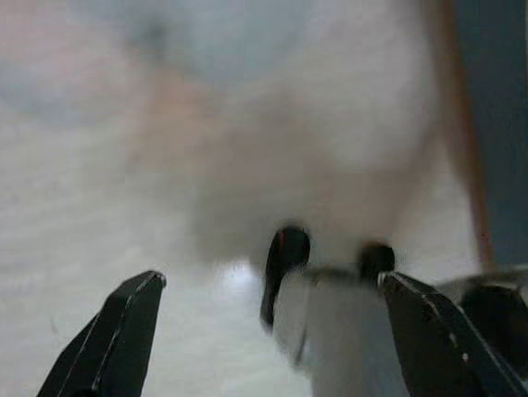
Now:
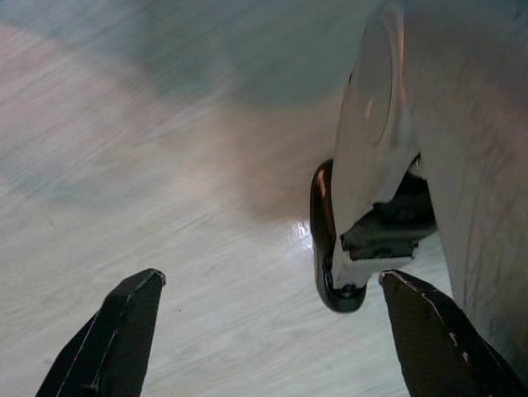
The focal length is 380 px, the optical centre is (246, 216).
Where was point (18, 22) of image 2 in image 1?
out of view
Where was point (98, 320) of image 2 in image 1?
on the gripper
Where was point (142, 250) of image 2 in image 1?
[100, 145]
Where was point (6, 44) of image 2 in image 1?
out of view
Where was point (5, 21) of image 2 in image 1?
out of view
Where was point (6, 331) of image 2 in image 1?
out of view
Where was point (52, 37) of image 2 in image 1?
out of view
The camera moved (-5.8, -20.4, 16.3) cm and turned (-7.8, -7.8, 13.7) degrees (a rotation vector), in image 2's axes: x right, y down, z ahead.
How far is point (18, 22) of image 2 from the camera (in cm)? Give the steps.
In image 1: out of view, so can't triangulate
Depth by eye ≈ 43.0 cm
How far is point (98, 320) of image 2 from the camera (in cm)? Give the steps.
In image 1: it moves with the camera, so can't triangulate
Depth by eye ≈ 8.1 cm
